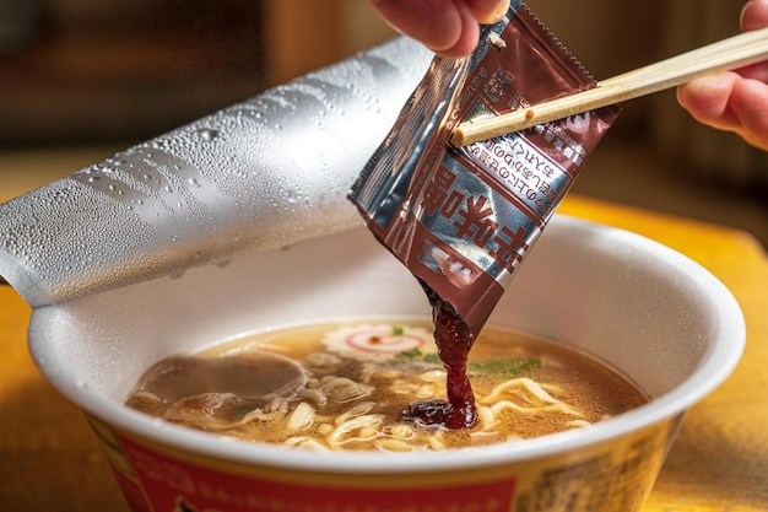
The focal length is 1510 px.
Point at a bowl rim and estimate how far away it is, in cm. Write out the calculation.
Location: (466, 456)
Edge pixels: (74, 402), (741, 352)
Span in the image = √((741 − 74)² + (402 − 352)²) = 669 px
Physical span ≈ 12.5 cm
Distance = focal length × physical span / span in the image = 1510 × 12.5 / 669 = 28.2 cm
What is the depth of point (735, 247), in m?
0.496
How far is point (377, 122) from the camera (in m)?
0.406
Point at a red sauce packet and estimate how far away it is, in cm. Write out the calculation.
Location: (480, 178)
Edge pixels: (423, 284), (544, 28)
Span in the image = √((544 − 423)² + (284 − 28)²) = 283 px
Physical span ≈ 6.4 cm
Distance = focal length × physical span / span in the image = 1510 × 6.4 / 283 = 34.1 cm
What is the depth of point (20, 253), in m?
0.330
